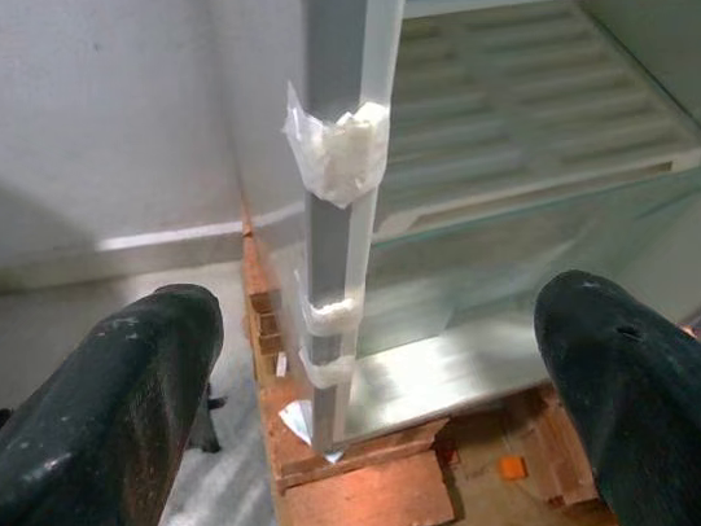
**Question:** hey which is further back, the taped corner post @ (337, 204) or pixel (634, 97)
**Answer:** pixel (634, 97)

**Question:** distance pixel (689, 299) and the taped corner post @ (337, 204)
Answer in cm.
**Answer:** about 49.2cm

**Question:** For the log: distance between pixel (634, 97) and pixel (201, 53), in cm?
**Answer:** about 45.5cm

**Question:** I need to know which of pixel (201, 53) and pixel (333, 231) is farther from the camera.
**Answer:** pixel (201, 53)

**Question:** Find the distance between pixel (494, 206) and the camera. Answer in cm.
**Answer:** about 39.3cm

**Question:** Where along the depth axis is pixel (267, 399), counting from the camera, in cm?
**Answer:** about 60.1cm

